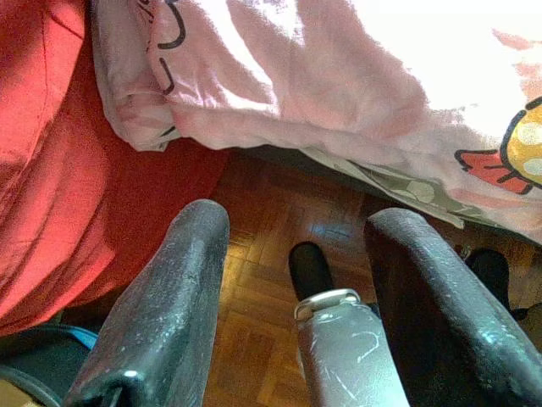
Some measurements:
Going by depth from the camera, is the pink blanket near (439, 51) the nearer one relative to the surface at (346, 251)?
Yes
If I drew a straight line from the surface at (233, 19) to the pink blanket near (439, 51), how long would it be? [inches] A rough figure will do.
5 in
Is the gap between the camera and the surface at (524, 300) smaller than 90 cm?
Yes
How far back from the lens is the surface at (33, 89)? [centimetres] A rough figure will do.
24 cm
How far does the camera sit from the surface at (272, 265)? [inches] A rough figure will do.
26 in
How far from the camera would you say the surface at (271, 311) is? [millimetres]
668 mm
